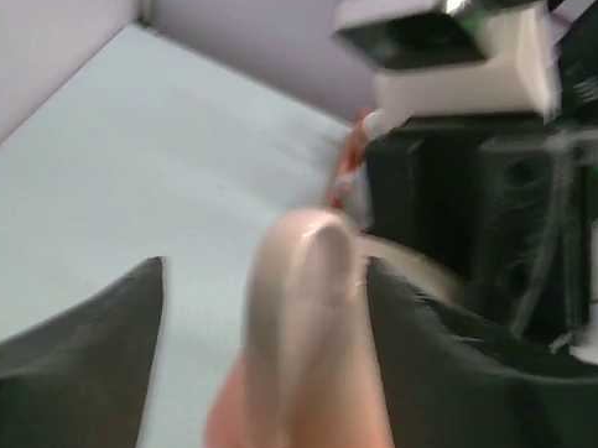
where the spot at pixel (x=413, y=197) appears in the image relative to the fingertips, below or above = above
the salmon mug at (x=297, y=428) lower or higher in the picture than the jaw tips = lower
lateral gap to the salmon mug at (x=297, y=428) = right by 0.4 inches
